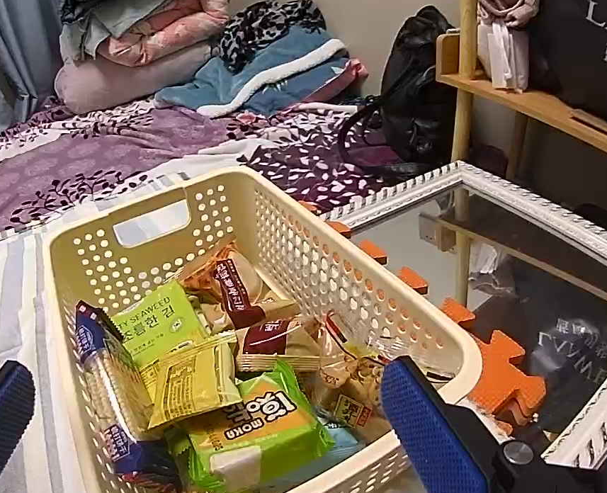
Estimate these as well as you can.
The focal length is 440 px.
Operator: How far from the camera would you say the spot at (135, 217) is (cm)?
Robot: ~35.4 centimeters
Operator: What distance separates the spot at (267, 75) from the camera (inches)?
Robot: ~45.4 inches
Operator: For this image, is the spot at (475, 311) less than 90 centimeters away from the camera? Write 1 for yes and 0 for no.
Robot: 1
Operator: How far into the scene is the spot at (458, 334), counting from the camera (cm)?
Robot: ~21.2 centimeters
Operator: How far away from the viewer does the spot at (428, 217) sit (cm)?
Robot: ~53.6 centimeters
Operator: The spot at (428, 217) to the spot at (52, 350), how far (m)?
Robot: ~0.450 meters
